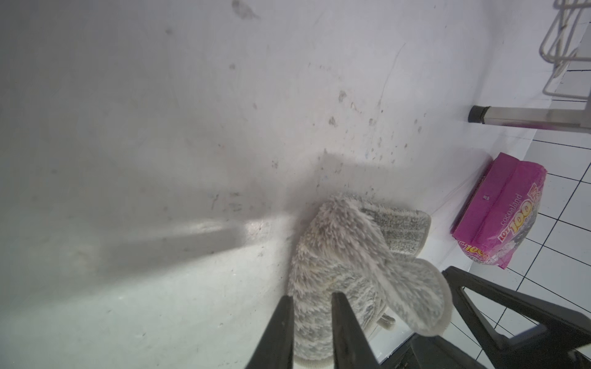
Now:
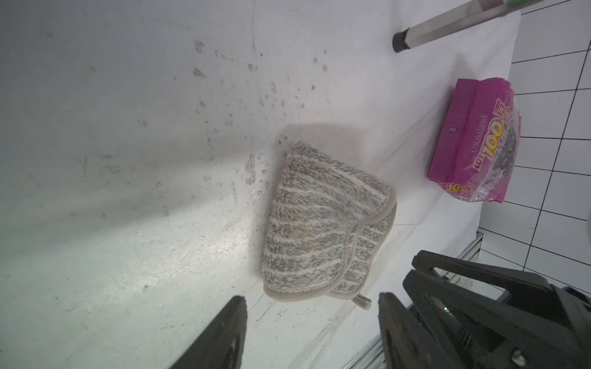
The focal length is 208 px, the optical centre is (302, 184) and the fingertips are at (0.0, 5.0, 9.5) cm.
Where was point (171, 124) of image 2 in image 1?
[296, 167]
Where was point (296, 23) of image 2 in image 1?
[415, 87]
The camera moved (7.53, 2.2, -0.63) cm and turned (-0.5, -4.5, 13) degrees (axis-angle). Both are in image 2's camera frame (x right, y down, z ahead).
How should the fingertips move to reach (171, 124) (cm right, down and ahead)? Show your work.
Same point in image 1: (296, 167)
Lens distortion: small
With the camera's turn undone = (296, 167) rotated by (0.5, 4.5, -13) degrees = (308, 165)
Disparity in x = 308 - 171 = 137 px
Pixels from centre = 308 - 302 = 6 px
Depth = (focal length * move right - pixels from centre * move ahead) / disparity = (208 * 7.53 - 6 * (-0.63)) / 137 = (1566.24 - (-3.78)) / 137 = 1570.02 / 137 = 11.5 cm
Right of the camera ≈ -7.3 cm
Down from the camera ≈ -3.1 cm
From the fingertips = (right, down, depth) - fingertips = (-7.3, -3.1, 11.5) - (0.0, 5.0, 9.5) = (-7.3, -8.1, 2.0) cm
If I closed now, would that point be between the fingertips? no
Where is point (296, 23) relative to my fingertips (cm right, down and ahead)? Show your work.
Same point in image 1: (415, 87)
Lens distortion: small
With the camera's turn undone = (415, 87) rotated by (0.5, 4.5, -13) degrees = (411, 55)
Disparity in x = 411 - 296 = 115 px
Pixels from centre = 411 - 302 = 109 px
Depth = (focal length * move right - pixels from centre * move ahead) / disparity = (208 * 7.53 - 109 * (-0.63)) / 115 = (1566.24 - (-68.67)) / 115 = 1634.91 / 115 = 14.2 cm
Right of the camera ≈ -0.4 cm
Down from the camera ≈ -10.3 cm
From the fingertips = (right, down, depth) - fingertips = (-0.4, -10.3, 14.2) - (0.0, 5.0, 9.5) = (-0.4, -15.3, 4.7) cm
If I closed now, would that point be between the fingertips? no
